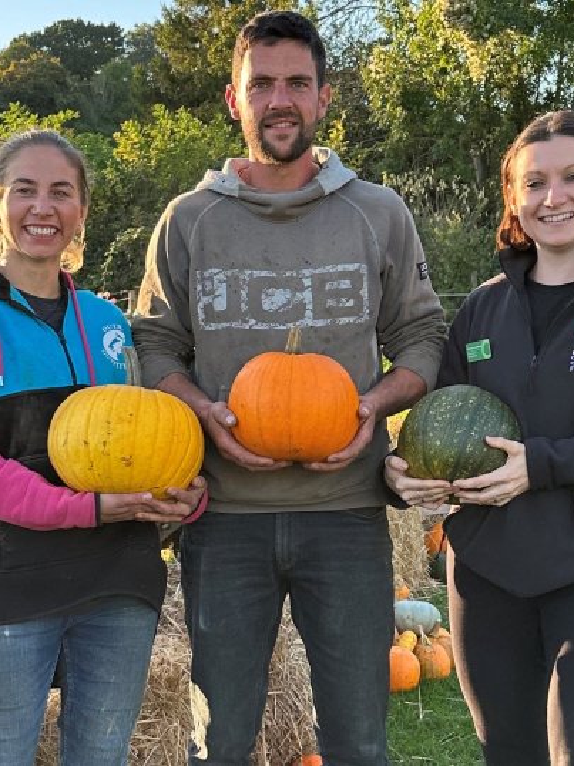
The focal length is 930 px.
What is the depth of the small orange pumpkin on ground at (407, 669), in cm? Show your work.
Opposite edges: (397, 645), (397, 693)
Physical size ≈ 23.0 cm
Size in the image = 693 - 645 = 48 px
Depth = focal length · physical size / size in the image = 930 · 23.0 / 48 = 445.6 cm
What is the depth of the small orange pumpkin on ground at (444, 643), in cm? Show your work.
Opposite edges: (431, 635), (453, 666)
Physical size ≈ 19.8 cm
Size in the image = √((453 - 431)² + (666 - 635)²) = 38 px
Depth = focal length · physical size / size in the image = 930 · 19.8 / 38 = 484.6 cm
